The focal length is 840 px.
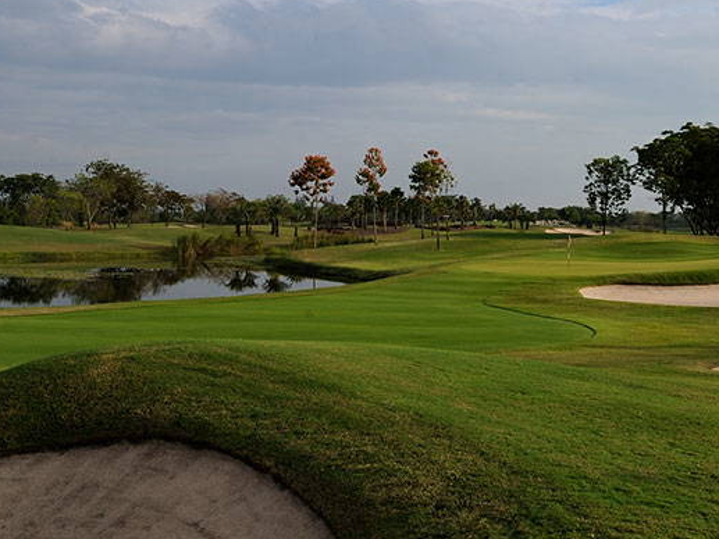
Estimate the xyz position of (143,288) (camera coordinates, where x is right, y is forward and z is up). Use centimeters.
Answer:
(-1233, 4771, -97)

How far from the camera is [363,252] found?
67165 mm

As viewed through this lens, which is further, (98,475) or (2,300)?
(2,300)

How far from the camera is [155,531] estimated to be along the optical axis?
778cm

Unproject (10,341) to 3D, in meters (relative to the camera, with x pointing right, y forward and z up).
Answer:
(-8.12, 19.50, -1.62)

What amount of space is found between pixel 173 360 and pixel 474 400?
357 cm

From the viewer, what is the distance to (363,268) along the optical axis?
5542cm

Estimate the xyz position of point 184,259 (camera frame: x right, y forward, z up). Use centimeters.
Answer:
(-1360, 6448, 92)

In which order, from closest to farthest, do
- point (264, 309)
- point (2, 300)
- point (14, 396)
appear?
point (14, 396)
point (264, 309)
point (2, 300)

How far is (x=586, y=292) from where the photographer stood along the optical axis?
1262 inches

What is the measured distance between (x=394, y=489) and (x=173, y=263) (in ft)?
197

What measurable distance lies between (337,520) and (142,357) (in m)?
4.31

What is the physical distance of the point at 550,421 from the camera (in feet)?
28.1

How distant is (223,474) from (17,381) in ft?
11.8

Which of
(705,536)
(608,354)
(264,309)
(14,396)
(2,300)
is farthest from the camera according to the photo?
(2,300)

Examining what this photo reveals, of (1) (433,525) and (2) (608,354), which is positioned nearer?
(1) (433,525)

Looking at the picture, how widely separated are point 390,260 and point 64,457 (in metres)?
51.4

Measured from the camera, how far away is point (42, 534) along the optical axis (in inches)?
328

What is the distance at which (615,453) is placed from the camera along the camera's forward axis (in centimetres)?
750

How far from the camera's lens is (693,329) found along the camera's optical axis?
23.3 m

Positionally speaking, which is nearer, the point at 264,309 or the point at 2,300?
the point at 264,309

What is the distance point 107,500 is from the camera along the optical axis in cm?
838

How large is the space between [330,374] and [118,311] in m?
17.1
